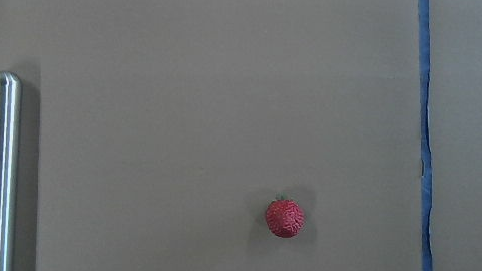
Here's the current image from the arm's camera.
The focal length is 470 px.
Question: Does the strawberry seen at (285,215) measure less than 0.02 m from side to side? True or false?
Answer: false

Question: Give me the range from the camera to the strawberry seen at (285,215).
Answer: 364 mm from the camera.

